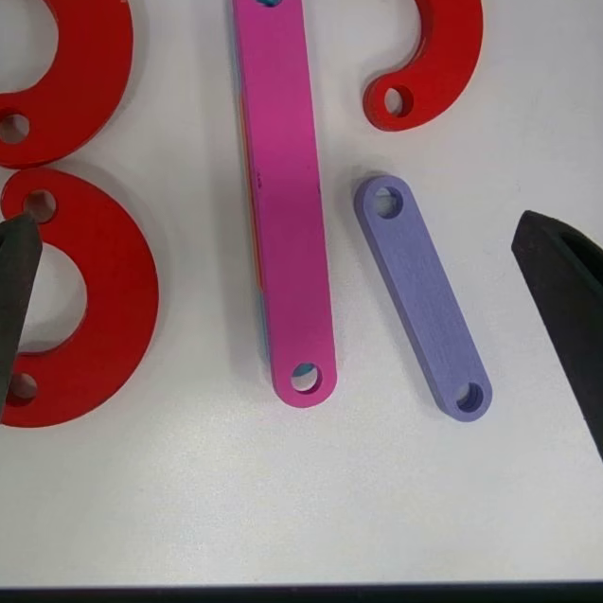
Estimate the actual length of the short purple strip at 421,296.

8.8 centimeters

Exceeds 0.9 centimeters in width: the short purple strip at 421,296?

Yes

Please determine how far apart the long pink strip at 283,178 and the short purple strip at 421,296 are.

6.0 centimeters

